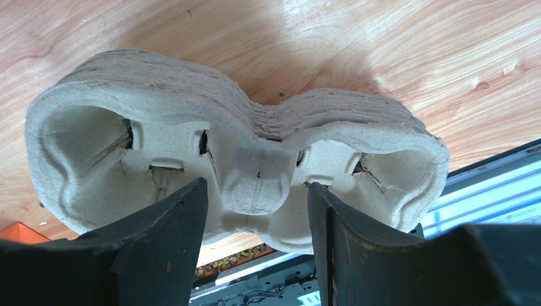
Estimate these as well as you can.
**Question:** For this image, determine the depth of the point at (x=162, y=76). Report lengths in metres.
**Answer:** 0.120

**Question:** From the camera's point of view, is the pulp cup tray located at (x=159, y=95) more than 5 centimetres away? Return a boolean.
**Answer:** True

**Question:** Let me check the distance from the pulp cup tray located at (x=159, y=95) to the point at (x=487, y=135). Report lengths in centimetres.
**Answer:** 27.9

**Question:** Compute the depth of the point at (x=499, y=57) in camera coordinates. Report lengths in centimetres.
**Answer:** 20.4

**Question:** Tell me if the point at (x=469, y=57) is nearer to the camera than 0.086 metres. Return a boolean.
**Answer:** False

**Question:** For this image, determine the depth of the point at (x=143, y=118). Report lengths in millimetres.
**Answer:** 118

